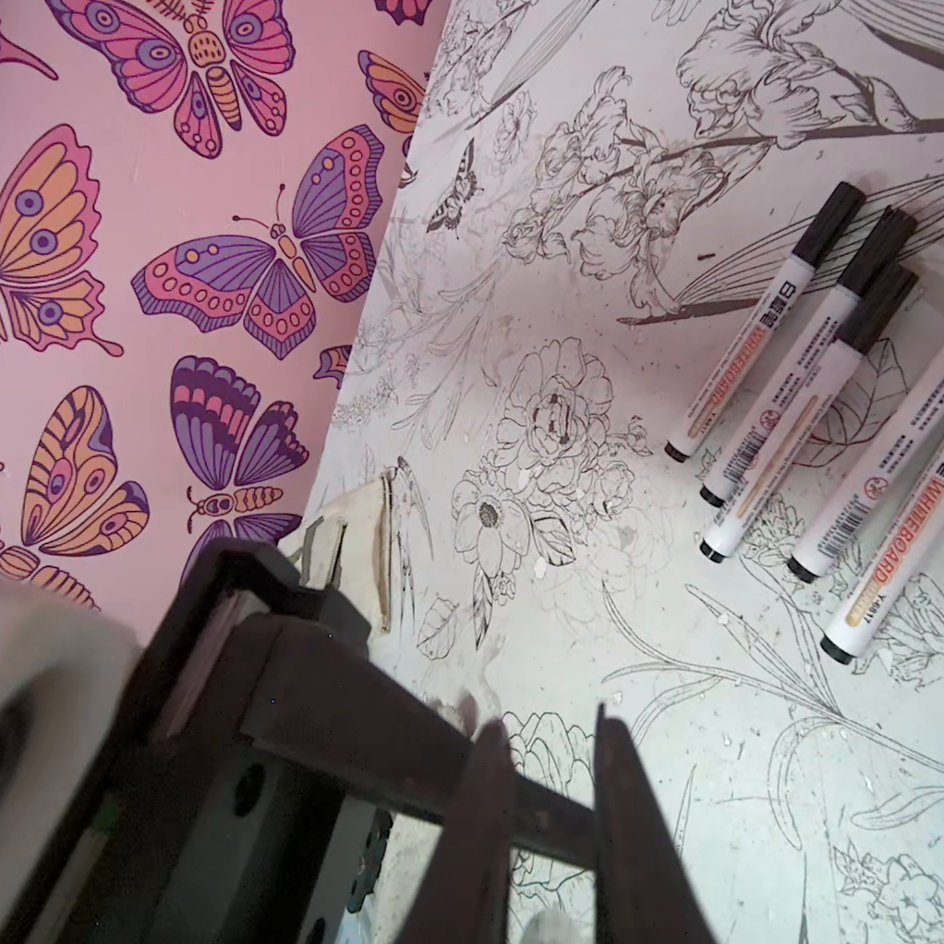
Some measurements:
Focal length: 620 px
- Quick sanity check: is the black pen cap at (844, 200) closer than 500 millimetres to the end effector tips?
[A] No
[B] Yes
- B
